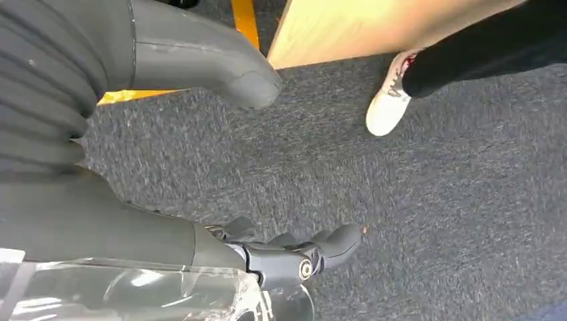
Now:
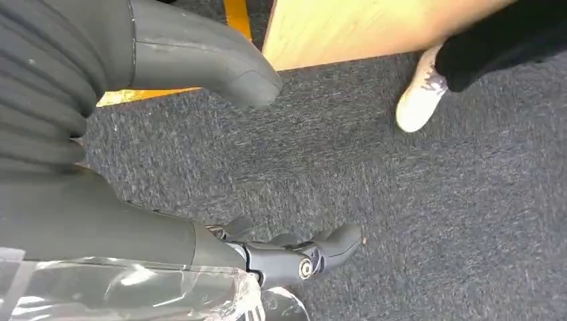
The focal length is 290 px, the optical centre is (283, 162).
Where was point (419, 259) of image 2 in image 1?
[416, 247]
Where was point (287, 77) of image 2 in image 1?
[292, 74]
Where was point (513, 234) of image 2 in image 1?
[505, 224]
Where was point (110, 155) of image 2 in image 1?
[124, 149]
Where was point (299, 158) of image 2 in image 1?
[303, 152]
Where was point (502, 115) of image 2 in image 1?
[497, 110]
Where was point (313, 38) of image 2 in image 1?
[319, 38]
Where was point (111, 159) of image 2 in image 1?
[124, 153]
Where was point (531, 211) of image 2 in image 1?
[523, 202]
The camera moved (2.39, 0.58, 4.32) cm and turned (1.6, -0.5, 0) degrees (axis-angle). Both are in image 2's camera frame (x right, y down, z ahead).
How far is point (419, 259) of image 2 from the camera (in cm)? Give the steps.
Match in image 1: (416, 247)
Lens distortion: small
Without the rotation = (416, 247) rotated by (-1.6, 0.5, 0) degrees = (420, 256)
Parallax in y = 256 − 259 = -3 px, too small to triangulate
Depth by eye ≈ 98.1 cm
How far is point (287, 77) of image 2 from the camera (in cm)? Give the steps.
Match in image 1: (292, 74)
Lens distortion: small
Without the rotation = (292, 74) rotated by (-1.6, 0.5, 0) degrees = (294, 83)
Parallax in x = 294 − 287 = 7 px, too small to triangulate
Depth by eye ≈ 88.9 cm
